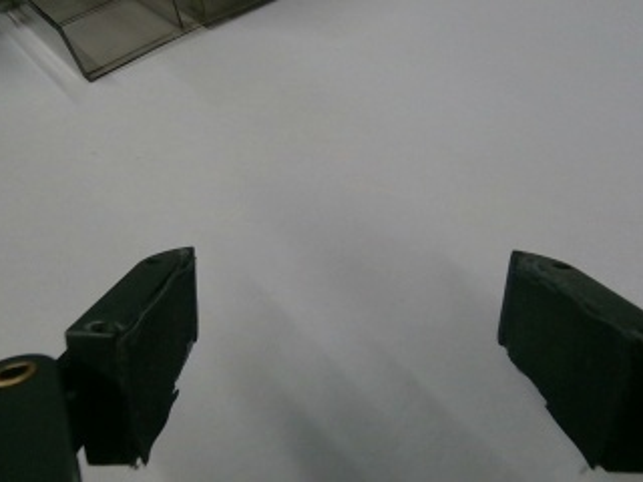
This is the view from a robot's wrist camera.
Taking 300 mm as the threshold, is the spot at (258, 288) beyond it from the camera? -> No.
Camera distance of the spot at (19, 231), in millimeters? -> ~171 mm.
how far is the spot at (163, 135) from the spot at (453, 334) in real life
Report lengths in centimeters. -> ~15 cm.
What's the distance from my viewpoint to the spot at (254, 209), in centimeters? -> ~17 cm.
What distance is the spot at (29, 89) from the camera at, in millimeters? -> ~233 mm.
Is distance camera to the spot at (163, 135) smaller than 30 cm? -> Yes.
